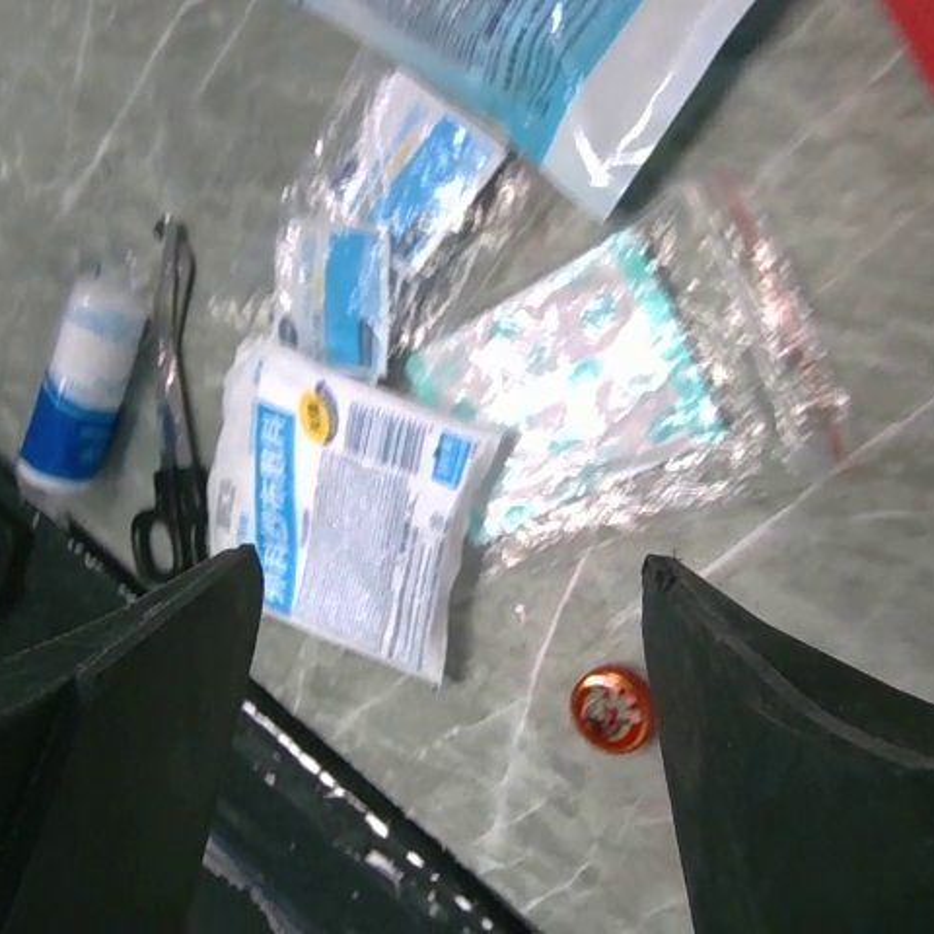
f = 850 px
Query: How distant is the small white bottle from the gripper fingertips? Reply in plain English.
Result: I estimate 23.3 centimetres.
